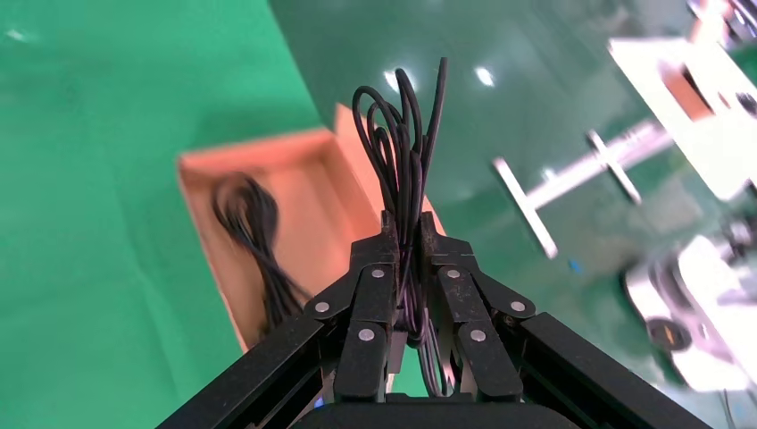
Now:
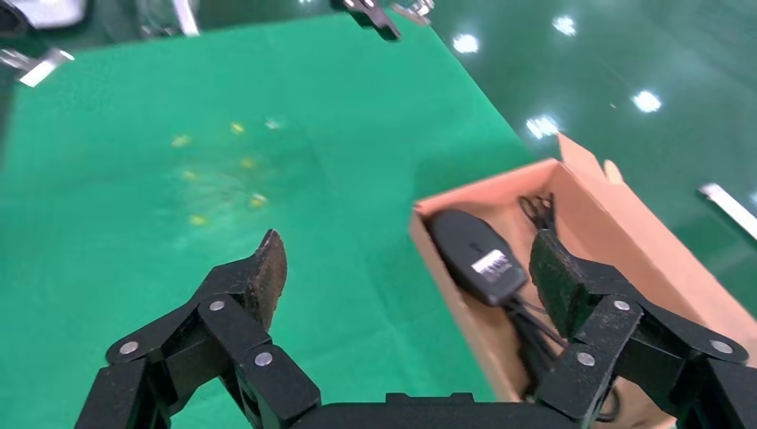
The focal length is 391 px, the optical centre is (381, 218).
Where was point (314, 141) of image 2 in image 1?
[77, 67]
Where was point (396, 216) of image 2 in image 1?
[166, 165]
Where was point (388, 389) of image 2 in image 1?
[127, 332]
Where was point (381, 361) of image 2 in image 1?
[123, 307]
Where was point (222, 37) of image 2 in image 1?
out of view
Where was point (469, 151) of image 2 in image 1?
[259, 106]
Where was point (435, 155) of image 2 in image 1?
[222, 106]
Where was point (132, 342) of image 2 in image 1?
on the gripper
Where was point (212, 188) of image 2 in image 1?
out of view
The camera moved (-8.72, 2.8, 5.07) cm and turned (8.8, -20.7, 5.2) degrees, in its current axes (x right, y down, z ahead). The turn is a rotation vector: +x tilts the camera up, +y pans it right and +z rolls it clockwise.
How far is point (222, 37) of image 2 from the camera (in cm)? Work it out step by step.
Match in image 1: out of view, so can't triangulate
Estimated depth: about 60.7 cm
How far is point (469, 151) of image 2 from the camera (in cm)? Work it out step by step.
Match in image 1: (259, 106)
Lens distortion: small
Corrected for the turn = (259, 106) rotated by (-8.8, 20.7, -5.2) degrees = (399, 177)
Disparity in x = 399 - 469 = -70 px
Pixels from centre = 399 - 381 = 18 px
Depth = (focal length * move right - pixels from centre * move ahead) / disparity = (391 * (-8.72) - 18 * 5.07) / (-70) = (-3409.52 - 91.26) / (-70) = -3500.78 / (-70) = 50.0 cm
